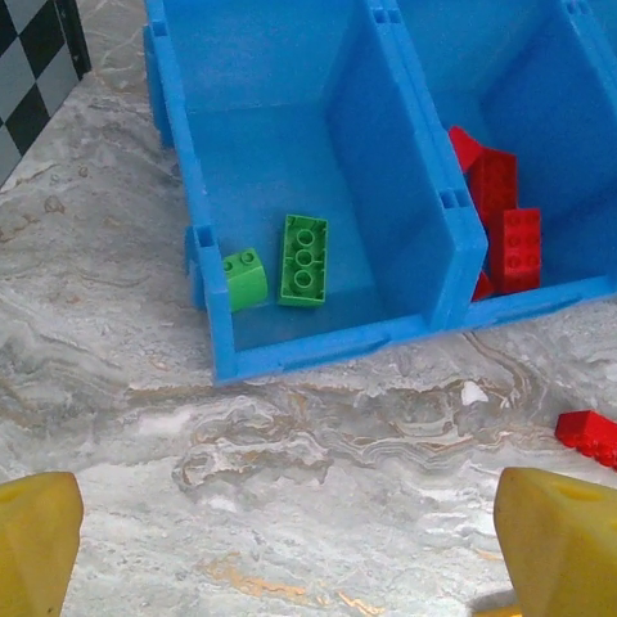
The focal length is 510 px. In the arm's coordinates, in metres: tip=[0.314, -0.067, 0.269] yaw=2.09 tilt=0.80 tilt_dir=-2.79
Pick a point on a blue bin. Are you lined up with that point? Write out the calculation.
Blue bin: at (305, 108)
Going straight down, the gripper lands at: (218, 490)
Offset right in the picture ≈ 0.058 m
Offset up in the picture ≈ 0.300 m
Picture right, in the arm's axes = (cos(yaw), sin(yaw)) = (cos(2.09), sin(2.09)) = (-0.496, 0.868)
Picture up, in the arm's axes = (-sin(yaw), cos(yaw)) = (-0.868, -0.496)
Move = offset right * picture right + offset up * picture up = 0.058 * (-0.496, 0.868) + 0.300 * (-0.868, -0.496) = (-0.289, -0.098) m
New position = tip + move = (0.314, -0.067) + (-0.289, -0.098) = (0.025, -0.165) m
Distance to move = sqrt((-0.289)^2 + (-0.098)^2) = 0.305 m
Lined up (within 0.02 m)? 0.305 >= 0.02, so no
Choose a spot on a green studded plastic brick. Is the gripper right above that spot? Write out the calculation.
Green studded plastic brick: at (305, 234)
Going straight down, the gripper lands at: (218, 490)
Offset right in the picture ≈ 0.055 m
Offset up in the picture ≈ 0.177 m
Picture right, in the arm's axes = (cos(yaw), sin(yaw)) = (cos(2.09), sin(2.09)) = (-0.496, 0.868)
Picture up, in the arm's axes = (-sin(yaw), cos(yaw)) = (-0.868, -0.496)
Move = offset right * picture right + offset up * picture up = 0.055 * (-0.496, 0.868) + 0.177 * (-0.868, -0.496) = (-0.181, -0.040) m
New position = tip + move = (0.314, -0.067) + (-0.181, -0.040) = (0.133, -0.107) m
Distance to move = sqrt((-0.181)^2 + (-0.040)^2) = 0.185 m
Lined up (within 0.02 m)? 0.185 >= 0.02, so no
